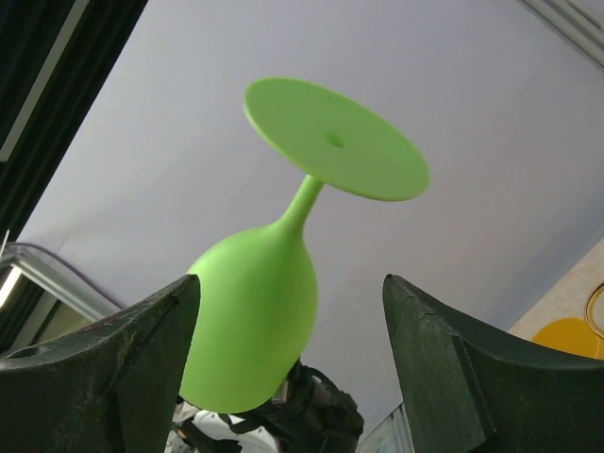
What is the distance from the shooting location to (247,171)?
734mm

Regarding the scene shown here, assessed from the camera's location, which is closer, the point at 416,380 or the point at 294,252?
the point at 416,380

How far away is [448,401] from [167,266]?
79.5 centimetres

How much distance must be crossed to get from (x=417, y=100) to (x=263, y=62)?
295 millimetres

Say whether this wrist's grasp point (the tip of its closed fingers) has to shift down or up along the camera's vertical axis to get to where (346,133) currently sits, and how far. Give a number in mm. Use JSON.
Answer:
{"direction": "up", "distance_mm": 59}

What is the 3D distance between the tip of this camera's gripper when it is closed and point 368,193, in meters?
0.049

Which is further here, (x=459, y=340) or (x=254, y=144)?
(x=254, y=144)

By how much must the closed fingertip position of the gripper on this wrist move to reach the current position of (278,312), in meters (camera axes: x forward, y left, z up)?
(0.033, 0.008, -0.021)

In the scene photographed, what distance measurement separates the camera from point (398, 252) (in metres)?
0.767

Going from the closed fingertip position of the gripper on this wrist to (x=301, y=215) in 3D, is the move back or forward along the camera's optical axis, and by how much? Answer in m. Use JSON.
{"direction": "forward", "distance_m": 0.021}

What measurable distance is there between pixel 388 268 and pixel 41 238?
76.8 centimetres

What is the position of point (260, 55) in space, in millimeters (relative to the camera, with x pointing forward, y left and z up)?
(682, 76, 323)

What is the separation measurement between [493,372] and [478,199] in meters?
0.733

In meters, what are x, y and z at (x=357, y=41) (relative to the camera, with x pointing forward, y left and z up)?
(0.666, -0.100, 0.340)

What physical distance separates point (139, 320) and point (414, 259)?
2.391 ft

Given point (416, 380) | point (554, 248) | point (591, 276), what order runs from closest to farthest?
point (416, 380) → point (591, 276) → point (554, 248)

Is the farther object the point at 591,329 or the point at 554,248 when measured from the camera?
the point at 554,248

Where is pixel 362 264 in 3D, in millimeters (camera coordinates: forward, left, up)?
(780, -128, -74)

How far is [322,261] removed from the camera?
30.90 inches

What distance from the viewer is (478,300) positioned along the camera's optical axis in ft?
2.545

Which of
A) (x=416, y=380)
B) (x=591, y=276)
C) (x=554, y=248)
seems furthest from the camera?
(x=554, y=248)

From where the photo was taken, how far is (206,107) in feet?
2.336

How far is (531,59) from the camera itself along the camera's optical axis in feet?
2.141

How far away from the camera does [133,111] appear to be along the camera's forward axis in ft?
2.382

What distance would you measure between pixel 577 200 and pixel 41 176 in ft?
7.385

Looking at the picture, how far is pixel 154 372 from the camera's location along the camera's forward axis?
9.8cm

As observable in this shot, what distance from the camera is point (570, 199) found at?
0.706 m
